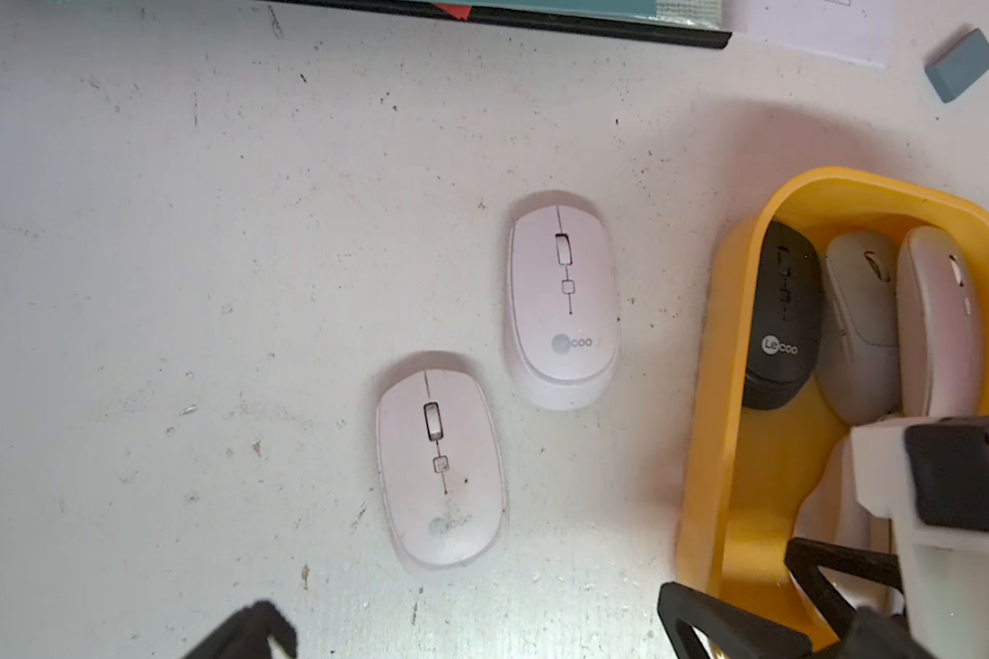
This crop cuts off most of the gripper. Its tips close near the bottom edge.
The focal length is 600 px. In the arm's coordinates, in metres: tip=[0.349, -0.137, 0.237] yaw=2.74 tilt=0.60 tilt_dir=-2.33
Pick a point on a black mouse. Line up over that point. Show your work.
Black mouse: pixel (789, 268)
Where the gripper would land: (458, 460)
Gap right in the image ~ 0.178 m
Gap up in the image ~ 0.091 m
Image right, in the arm's axes = (cos(yaw), sin(yaw)) = (cos(2.74), sin(2.74)) = (-0.920, 0.391)
Image up, in the arm's axes = (-sin(yaw), cos(yaw)) = (-0.391, -0.920)
Move = gap right * image right + gap up * image up = 0.178 * (-0.920, 0.391) + 0.091 * (-0.391, -0.920) = (-0.199, -0.014) m
New position = tip + move = (0.349, -0.137) + (-0.199, -0.014) = (0.150, -0.151) m
Length of the move = sqrt((-0.199)**2 + (-0.014)**2) = 0.199 m
Lined up before the move (within 0.02 m)? 0.199 >= 0.02, so no
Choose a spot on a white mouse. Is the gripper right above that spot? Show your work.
White mouse: pixel (562, 290)
Where the gripper would land: (458, 460)
Gap right in the image ~ 0.050 m
Gap up in the image ~ 0.077 m
Image right, in the arm's axes = (cos(yaw), sin(yaw)) = (cos(2.74), sin(2.74)) = (-0.920, 0.391)
Image up, in the arm's axes = (-sin(yaw), cos(yaw)) = (-0.391, -0.920)
Move = gap right * image right + gap up * image up = 0.050 * (-0.920, 0.391) + 0.077 * (-0.391, -0.920) = (-0.076, -0.051) m
New position = tip + move = (0.349, -0.137) + (-0.076, -0.051) = (0.273, -0.188) m
Length of the move = sqrt((-0.076)**2 + (-0.051)**2) = 0.092 m
Lined up (within 0.02 m)? 0.092 >= 0.02, so no
